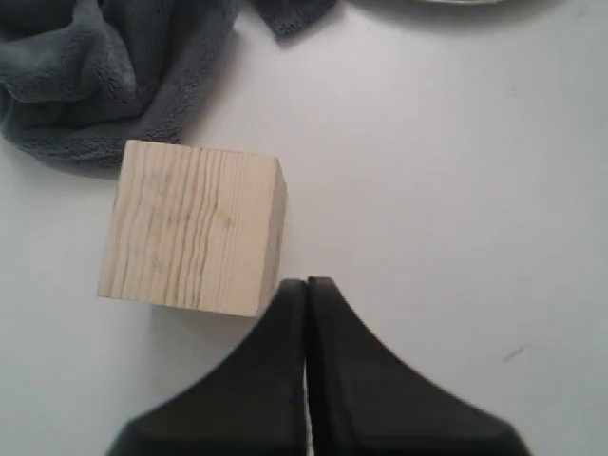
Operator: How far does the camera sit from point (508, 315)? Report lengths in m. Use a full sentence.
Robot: From where the picture was taken, point (508, 315) is about 0.298 metres away.
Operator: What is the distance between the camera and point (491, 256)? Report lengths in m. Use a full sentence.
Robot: Point (491, 256) lies at roughly 0.306 metres from the camera.
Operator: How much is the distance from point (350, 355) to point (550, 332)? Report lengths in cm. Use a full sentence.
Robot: The 3D distance between point (350, 355) and point (550, 332) comes to 26.6 centimetres.
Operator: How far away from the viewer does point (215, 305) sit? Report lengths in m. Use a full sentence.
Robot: Relative to the camera, point (215, 305) sits at a depth of 0.227 metres.
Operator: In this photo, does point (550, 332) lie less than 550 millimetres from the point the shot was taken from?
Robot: yes
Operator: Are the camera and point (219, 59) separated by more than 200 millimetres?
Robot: yes
